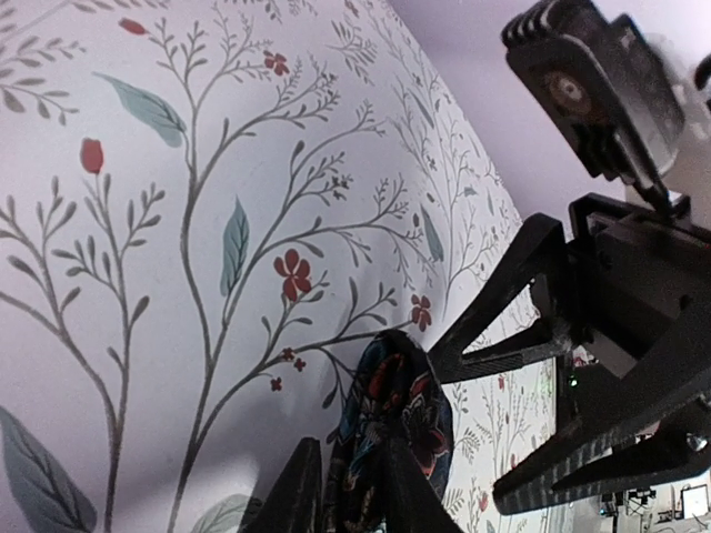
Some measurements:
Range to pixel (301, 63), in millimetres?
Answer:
Approximately 154 mm.
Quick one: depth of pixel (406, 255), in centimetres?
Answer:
Approximately 17.4 cm.
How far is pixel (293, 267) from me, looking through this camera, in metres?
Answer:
Approximately 0.118 m.
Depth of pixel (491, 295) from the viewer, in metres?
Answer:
Approximately 0.137 m.
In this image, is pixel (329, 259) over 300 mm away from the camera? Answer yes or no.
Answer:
No.
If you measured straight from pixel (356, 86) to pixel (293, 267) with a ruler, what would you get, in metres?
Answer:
Approximately 0.119 m.
